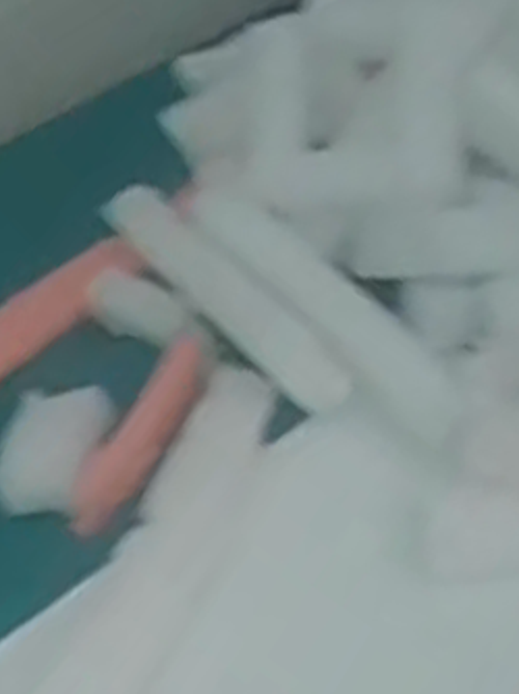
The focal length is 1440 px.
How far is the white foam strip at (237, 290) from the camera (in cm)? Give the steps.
Opposite edges: (120, 192), (341, 402)
Real size ≈ 12.7 cm
Size in pixels = √((341 − 120)² + (402 − 192)²) = 305 px
Distance from the camera = focal length × real size ÷ size in pixels = 1440 × 12.7 ÷ 305 = 60.0 cm
